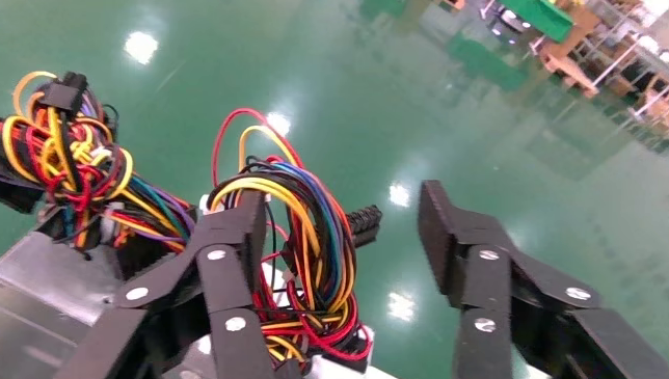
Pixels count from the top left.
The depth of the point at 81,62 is 61.3 inches.
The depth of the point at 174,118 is 64.0 inches.
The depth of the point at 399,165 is 85.7 inches.
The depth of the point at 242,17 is 91.5 inches.
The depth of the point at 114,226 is 8.7 inches.
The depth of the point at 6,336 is 9.0 inches.
